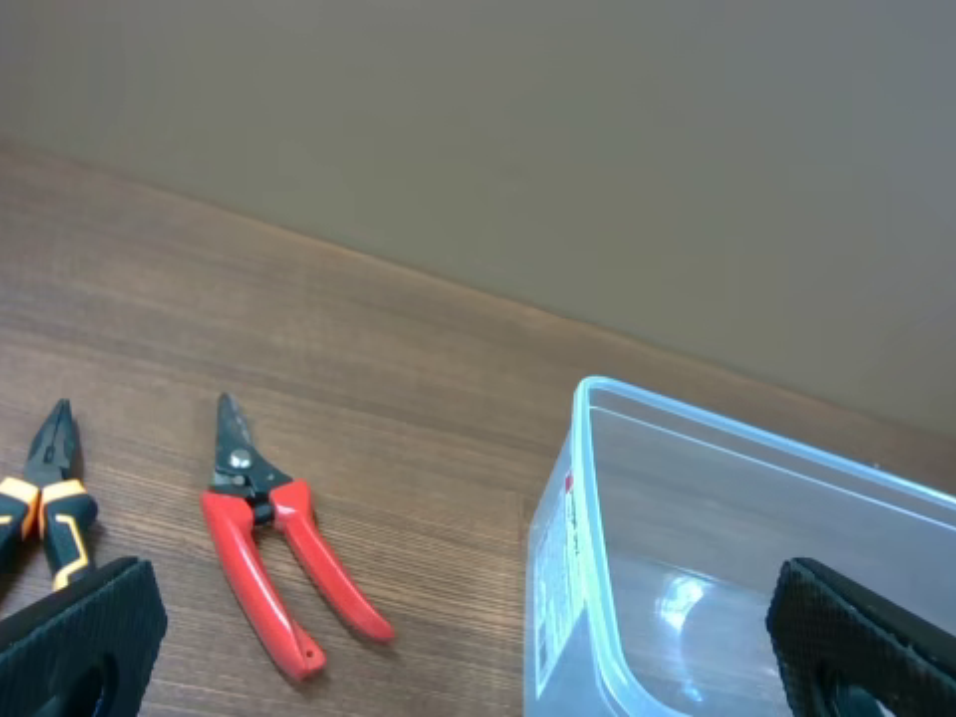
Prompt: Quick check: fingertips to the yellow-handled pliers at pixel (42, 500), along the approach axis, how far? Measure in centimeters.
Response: 13.7cm forward.

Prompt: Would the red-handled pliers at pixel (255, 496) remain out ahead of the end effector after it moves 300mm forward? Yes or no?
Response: no

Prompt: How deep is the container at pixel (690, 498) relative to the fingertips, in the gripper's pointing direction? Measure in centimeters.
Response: The container at pixel (690, 498): 21.0cm.

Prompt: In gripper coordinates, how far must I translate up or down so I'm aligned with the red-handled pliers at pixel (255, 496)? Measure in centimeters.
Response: The gripper should go 12.1cm down.

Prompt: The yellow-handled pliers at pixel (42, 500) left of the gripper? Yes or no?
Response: yes

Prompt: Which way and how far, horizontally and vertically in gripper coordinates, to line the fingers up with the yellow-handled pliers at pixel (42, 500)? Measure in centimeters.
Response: Go 17.4cm to the left and 9.3cm down.

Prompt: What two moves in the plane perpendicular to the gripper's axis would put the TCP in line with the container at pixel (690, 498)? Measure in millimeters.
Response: It's 118mm to the right and 149mm down.

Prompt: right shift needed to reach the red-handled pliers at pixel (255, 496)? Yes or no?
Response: no

